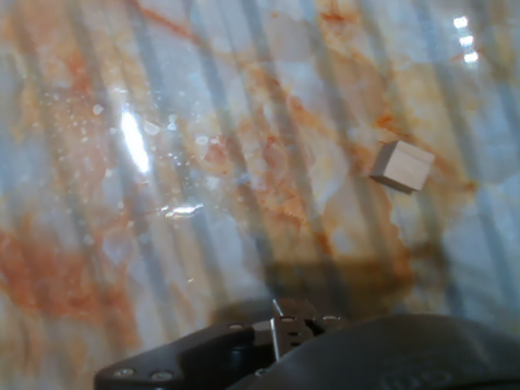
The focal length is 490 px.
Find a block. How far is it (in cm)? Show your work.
Position in the image: (403, 161)
Edges: (377, 156), (426, 176)
Size in the image = √((426 − 377)² + (176 − 156)²) = 53 px
Actual size ≈ 4.0 cm
Depth = focal length × actual size / size in the image = 490 × 4.0 / 53 = 37.0 cm
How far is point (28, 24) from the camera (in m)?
0.391
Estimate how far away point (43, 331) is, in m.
0.394
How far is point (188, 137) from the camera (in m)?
0.396
